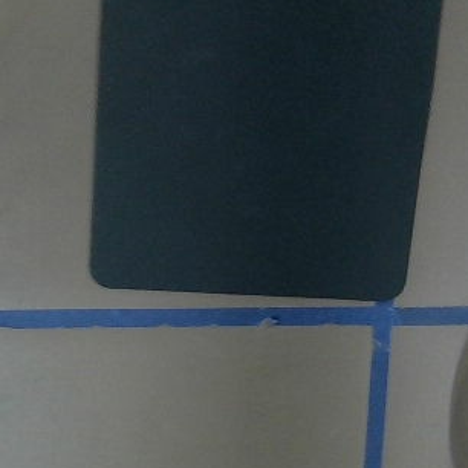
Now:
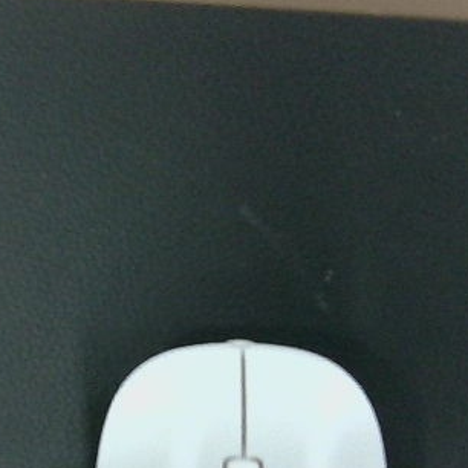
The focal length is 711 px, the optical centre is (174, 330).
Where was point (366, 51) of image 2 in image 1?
out of view
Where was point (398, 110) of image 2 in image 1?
out of view
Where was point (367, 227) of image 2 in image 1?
out of view
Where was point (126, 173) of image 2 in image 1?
out of view
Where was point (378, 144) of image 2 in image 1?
out of view
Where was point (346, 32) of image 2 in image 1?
out of view
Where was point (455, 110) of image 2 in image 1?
out of view
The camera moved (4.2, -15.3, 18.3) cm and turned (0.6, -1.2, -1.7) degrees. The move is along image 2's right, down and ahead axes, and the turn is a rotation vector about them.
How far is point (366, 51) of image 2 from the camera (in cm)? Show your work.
In image 1: out of view, so can't triangulate
Depth by eye ≈ 14.2 cm
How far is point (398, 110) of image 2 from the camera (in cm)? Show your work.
In image 1: out of view, so can't triangulate
Depth by eye ≈ 14.5 cm
